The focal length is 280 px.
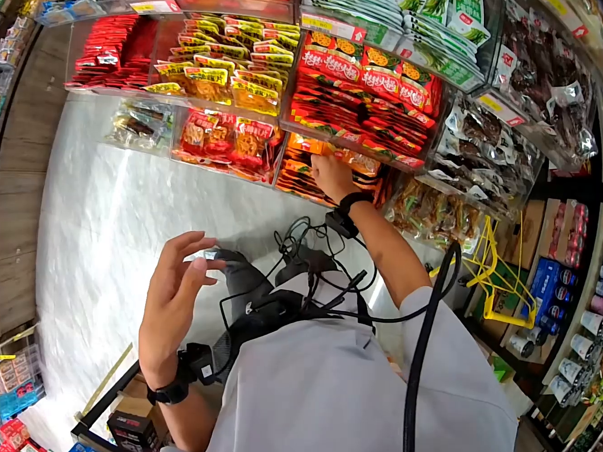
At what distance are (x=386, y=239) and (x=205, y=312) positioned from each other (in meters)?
1.619

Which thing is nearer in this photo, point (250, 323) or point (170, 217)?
point (250, 323)

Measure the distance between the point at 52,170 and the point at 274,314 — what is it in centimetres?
195.8

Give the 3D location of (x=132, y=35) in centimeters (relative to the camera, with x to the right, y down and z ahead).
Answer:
(-39.9, -50.3, 48.6)

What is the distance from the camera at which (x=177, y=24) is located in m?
0.480

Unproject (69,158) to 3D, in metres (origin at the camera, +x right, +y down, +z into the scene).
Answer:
(-1.504, -0.489, 1.324)

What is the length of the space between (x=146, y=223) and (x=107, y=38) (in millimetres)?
1105

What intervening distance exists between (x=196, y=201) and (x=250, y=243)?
1.183ft

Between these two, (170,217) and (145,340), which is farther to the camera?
(170,217)

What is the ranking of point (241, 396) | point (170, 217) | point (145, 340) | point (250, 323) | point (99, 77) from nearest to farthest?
point (145, 340), point (241, 396), point (250, 323), point (99, 77), point (170, 217)

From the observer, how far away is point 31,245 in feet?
4.345

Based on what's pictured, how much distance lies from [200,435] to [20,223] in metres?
1.887

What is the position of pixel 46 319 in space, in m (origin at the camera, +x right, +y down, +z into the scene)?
(-2.066, 0.768, 1.467)

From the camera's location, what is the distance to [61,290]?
4.576ft

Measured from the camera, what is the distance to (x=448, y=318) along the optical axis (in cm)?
28.1

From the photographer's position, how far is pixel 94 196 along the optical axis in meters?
1.343

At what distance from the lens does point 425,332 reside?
0.370 feet

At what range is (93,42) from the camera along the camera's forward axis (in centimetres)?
46.9

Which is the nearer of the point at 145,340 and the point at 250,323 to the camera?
the point at 145,340

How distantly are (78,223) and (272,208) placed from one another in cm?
123.8

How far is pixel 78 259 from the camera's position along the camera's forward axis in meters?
1.391

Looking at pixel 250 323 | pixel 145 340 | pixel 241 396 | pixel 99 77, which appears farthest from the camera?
pixel 99 77

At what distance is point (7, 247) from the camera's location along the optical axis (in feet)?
3.356
